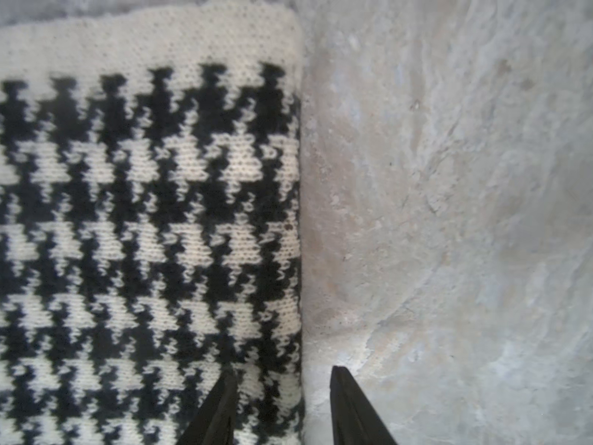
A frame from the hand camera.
* **vertical error from the gripper axis to the scarf at column 113, row 231, wrist view:** Up: 4.1 cm
* **L/R of the scarf at column 113, row 231 w.r.t. gripper:** Left
* **the scarf at column 113, row 231 forward offset from the gripper tips along the approach axis:** 2.9 cm
